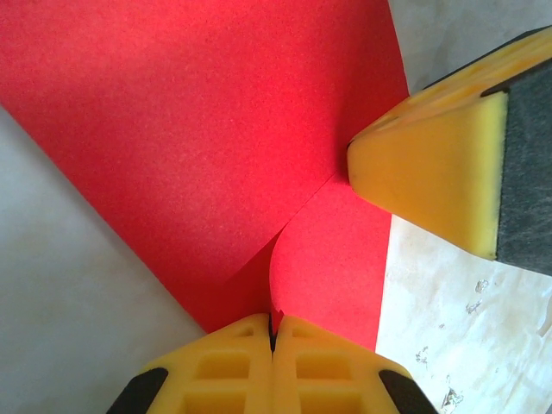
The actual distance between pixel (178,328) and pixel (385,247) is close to 3 in.
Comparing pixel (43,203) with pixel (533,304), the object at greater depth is pixel (533,304).
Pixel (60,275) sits 3 in from the camera.
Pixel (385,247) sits 5 in from the camera.
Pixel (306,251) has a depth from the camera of 4 in.
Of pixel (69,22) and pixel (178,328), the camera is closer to pixel (69,22).
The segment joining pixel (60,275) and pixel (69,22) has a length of 2 in.
